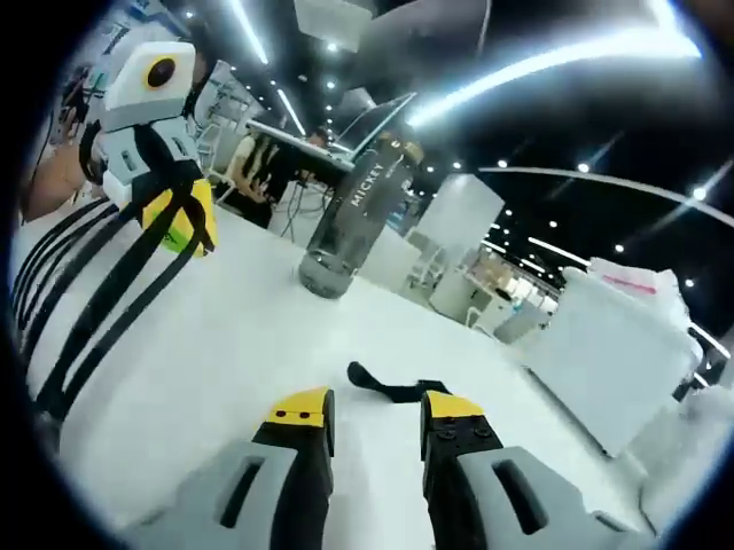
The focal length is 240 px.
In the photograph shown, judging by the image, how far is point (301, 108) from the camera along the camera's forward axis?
15.465ft

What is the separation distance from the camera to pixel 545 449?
0.649 ft

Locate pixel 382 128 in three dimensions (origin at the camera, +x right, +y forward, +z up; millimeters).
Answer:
(-3, 479, 333)

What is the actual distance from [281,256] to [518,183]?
4.970 meters

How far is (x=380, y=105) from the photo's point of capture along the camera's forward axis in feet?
2.078

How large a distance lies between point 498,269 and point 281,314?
171.68 inches

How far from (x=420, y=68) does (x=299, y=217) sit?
284.0 cm

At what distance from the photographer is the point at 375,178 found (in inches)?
9.24

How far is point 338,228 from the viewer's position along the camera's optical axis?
261 millimetres

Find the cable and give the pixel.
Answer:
(94,312)

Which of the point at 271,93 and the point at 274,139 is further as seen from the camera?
the point at 271,93

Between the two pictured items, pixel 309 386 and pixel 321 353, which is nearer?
pixel 309 386

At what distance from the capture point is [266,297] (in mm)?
221

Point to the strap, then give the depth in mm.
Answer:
(396, 386), 205 mm

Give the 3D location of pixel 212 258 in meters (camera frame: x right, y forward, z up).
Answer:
(-0.186, 0.217, 0.019)

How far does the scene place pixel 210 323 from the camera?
14.2 cm

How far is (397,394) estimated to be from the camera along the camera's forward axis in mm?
194

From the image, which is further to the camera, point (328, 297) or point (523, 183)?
point (523, 183)

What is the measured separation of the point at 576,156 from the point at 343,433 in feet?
12.417
